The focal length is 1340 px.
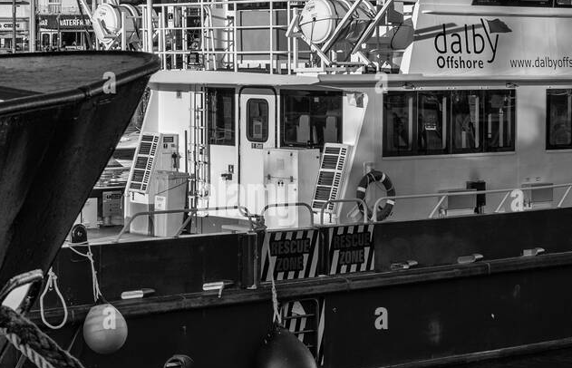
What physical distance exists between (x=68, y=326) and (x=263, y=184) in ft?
13.1

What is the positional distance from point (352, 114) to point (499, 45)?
2.23 meters

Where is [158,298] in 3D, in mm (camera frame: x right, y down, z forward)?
(-1125, 1009, 11767)

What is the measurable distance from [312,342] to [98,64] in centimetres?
674

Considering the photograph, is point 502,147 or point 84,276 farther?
point 502,147

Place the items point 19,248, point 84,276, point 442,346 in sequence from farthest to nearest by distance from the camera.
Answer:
point 442,346 → point 84,276 → point 19,248

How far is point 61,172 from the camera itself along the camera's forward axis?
5.77 m

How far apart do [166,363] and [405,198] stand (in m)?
3.10

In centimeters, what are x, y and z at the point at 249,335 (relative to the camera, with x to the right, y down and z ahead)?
(-34, 141, 1244)

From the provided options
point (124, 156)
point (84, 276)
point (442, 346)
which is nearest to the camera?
point (84, 276)

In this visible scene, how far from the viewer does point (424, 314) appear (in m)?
13.7

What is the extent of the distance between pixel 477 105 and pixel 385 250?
8.13ft

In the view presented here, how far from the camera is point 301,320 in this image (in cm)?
1285

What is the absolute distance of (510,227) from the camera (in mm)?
14163

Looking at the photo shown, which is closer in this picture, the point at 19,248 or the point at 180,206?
the point at 19,248

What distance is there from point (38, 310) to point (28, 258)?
510 cm

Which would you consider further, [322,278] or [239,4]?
[239,4]

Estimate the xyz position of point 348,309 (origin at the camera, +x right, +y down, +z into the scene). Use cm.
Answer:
(61, 123, 1310)

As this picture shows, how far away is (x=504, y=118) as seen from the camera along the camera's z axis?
49.6 ft

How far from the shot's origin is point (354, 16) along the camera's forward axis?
14063 millimetres

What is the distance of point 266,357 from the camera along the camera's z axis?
12270 mm

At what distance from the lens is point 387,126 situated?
46.5 feet

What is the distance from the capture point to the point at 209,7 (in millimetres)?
16120
